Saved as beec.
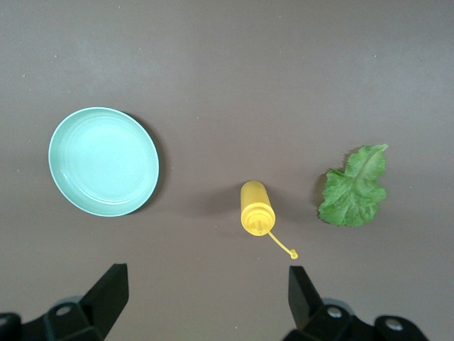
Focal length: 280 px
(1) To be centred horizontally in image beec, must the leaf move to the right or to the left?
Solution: Left.
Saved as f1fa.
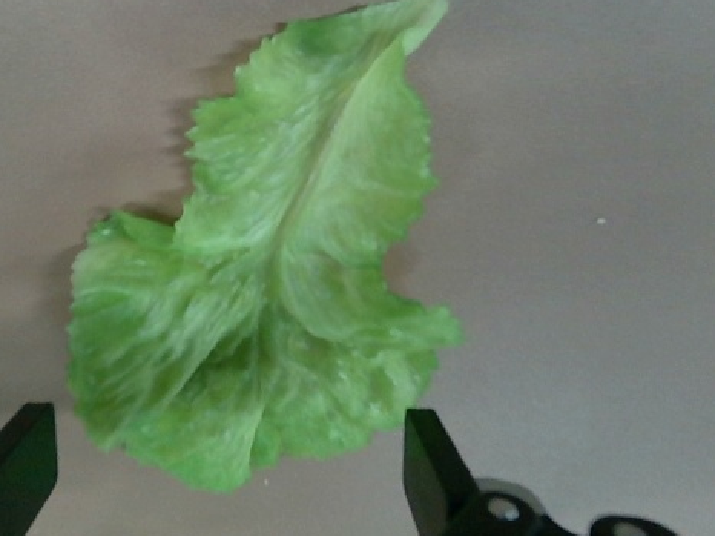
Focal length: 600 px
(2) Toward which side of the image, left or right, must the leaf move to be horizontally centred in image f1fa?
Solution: Right.
